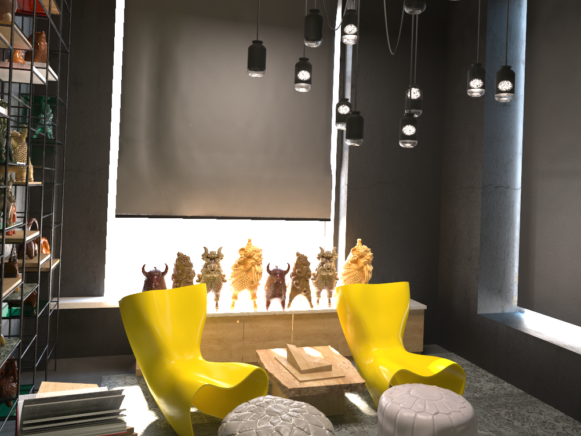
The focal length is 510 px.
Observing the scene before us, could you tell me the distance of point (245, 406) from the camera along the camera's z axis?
10.2ft

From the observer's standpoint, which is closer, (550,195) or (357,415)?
(357,415)

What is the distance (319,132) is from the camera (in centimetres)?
538

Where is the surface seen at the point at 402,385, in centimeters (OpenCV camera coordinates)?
(74, 111, 349)

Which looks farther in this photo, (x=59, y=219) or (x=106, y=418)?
(x=59, y=219)

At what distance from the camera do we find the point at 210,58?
4988 millimetres

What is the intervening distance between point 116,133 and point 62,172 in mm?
829

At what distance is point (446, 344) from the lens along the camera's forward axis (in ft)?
18.0

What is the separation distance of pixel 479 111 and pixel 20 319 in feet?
13.9

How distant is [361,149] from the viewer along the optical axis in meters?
5.29

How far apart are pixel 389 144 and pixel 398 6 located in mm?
1465

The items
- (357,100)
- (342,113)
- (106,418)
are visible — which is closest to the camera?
(106,418)

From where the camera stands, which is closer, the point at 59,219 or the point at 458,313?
the point at 59,219

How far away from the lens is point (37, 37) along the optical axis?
351 centimetres

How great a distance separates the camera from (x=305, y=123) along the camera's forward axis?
5.33 metres

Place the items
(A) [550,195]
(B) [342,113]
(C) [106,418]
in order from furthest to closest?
(A) [550,195]
(B) [342,113]
(C) [106,418]

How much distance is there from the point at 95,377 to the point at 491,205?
3.91m

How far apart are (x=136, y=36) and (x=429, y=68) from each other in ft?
10.0

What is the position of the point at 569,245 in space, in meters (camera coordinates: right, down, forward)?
(2.42, 0.23, 4.47)

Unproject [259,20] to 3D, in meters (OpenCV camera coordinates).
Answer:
(-0.32, -2.01, 5.11)

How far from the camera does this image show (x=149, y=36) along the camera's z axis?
4820mm

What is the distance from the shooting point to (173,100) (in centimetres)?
490

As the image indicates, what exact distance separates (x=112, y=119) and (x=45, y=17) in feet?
5.21
